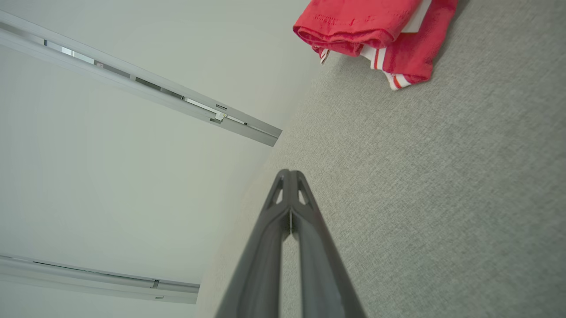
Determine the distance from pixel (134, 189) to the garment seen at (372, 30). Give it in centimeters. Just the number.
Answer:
70.7
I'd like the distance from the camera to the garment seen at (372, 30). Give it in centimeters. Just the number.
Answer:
15.9
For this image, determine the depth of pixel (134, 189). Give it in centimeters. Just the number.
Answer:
62.6
